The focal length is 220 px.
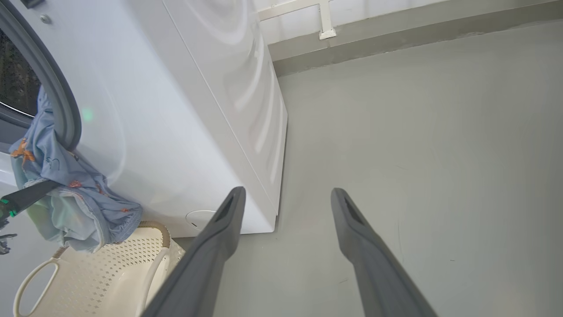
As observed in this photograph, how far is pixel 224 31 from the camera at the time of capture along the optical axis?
11.81 inches

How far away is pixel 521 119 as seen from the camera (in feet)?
1.378

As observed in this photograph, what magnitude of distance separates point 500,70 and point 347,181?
529 mm

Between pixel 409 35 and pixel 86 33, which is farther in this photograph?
pixel 409 35

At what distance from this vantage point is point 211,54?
0.261 metres

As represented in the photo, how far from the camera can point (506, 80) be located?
50.6cm

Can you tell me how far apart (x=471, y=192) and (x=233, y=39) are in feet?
1.535

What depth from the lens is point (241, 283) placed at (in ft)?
1.211

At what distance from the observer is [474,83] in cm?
53.2

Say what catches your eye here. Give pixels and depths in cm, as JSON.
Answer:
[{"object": "grey drum gasket", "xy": [66, 110], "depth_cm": 24.4}, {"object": "garment", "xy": [66, 185], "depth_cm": 28.6}]

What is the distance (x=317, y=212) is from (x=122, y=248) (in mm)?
403

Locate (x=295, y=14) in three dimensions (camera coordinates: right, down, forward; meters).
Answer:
(0.057, -0.560, 0.824)

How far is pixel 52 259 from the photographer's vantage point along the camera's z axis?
0.370 m

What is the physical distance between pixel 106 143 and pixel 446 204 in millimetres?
526

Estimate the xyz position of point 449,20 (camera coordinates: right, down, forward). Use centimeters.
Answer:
(56.0, -46.1, 68.5)

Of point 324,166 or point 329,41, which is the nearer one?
point 324,166

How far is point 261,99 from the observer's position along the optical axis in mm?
427

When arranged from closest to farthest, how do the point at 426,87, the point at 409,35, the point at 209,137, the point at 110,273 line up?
1. the point at 209,137
2. the point at 110,273
3. the point at 426,87
4. the point at 409,35
